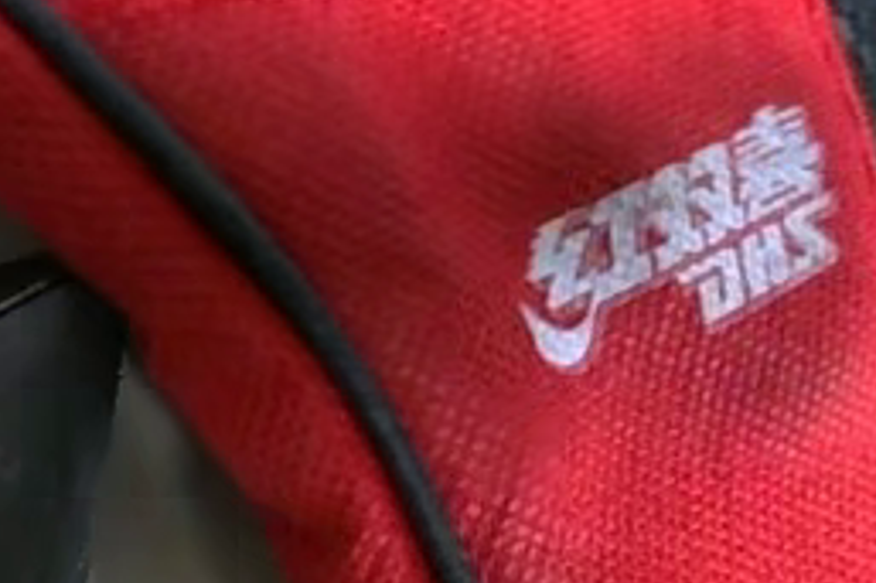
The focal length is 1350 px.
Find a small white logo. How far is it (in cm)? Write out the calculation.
Position in the image: (724, 226)
Edge pixels: (644, 179), (720, 323)
Size in pixels = sqrt((720 - 644)**2 + (323 - 179)**2) = 163 px
Actual size ~ 1.4 cm
Distance from the camera = focal length * actual size / size in pixels = 1350 * 1.4 / 163 = 11.6 cm
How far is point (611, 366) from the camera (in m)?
0.105
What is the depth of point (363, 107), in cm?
9.5
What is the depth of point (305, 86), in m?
0.092
